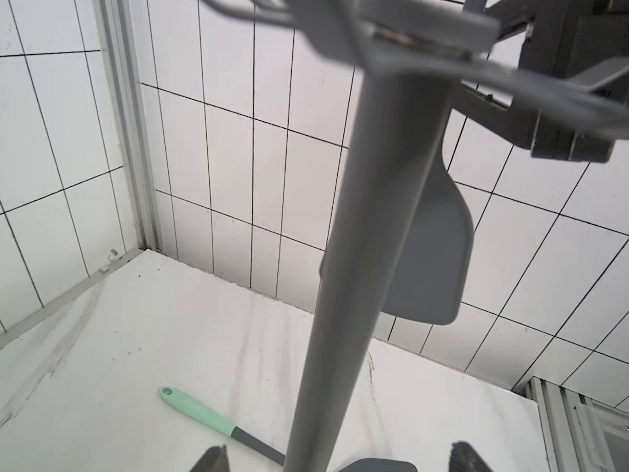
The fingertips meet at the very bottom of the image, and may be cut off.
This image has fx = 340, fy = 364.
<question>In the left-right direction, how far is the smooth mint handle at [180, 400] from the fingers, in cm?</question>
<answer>Left: 18.1 centimetres</answer>
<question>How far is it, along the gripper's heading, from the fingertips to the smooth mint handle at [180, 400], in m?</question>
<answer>0.233 metres</answer>
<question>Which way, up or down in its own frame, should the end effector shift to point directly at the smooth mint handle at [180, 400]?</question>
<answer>Down</answer>
